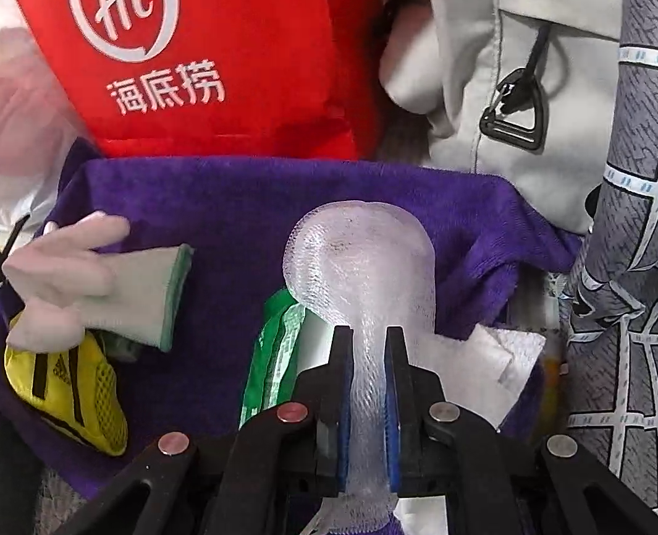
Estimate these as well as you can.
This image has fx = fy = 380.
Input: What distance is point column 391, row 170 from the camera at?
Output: 197 millimetres.
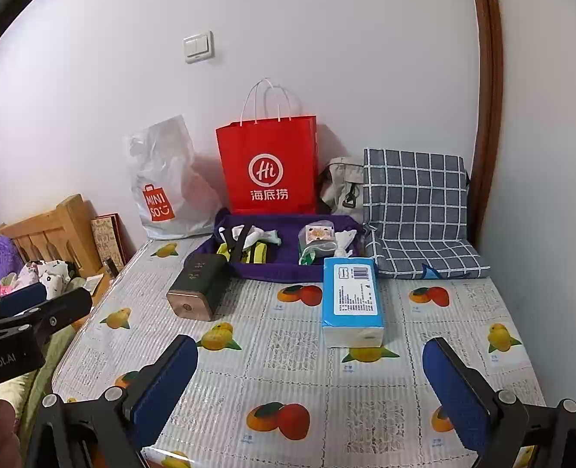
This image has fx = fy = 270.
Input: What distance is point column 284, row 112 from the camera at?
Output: 675 millimetres.
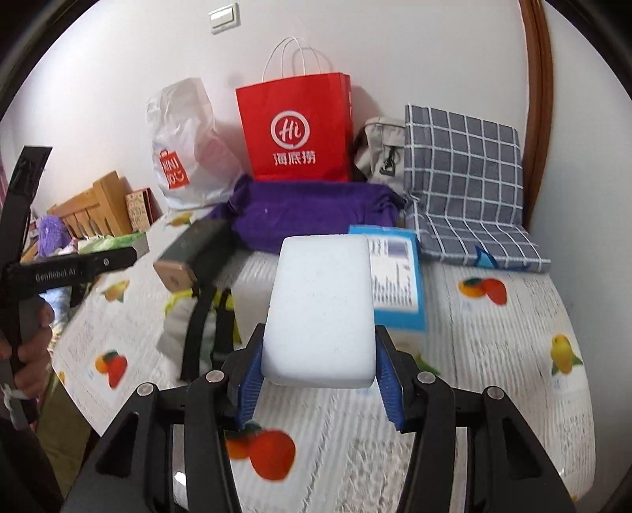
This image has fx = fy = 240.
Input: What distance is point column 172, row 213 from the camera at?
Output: 557 millimetres.
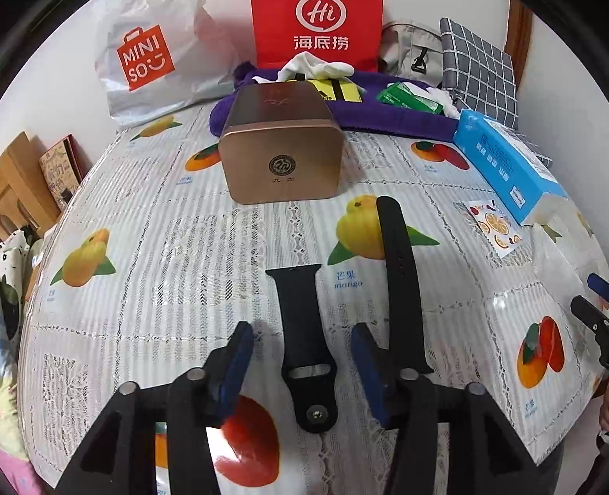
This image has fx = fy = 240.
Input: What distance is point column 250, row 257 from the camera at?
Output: 151 millimetres.
